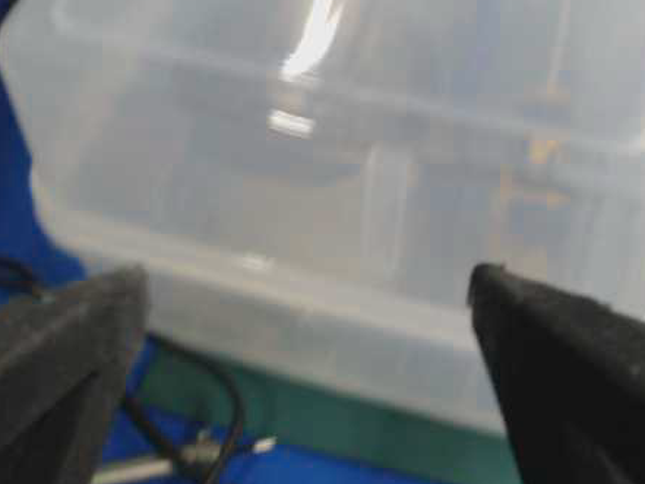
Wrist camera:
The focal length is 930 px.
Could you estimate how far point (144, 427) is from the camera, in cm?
31.5

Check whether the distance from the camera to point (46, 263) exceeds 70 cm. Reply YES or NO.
NO

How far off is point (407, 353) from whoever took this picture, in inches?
10.9

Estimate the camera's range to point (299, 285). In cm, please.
26.8

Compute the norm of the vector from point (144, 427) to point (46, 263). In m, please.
0.086

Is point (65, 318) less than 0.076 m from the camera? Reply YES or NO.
NO

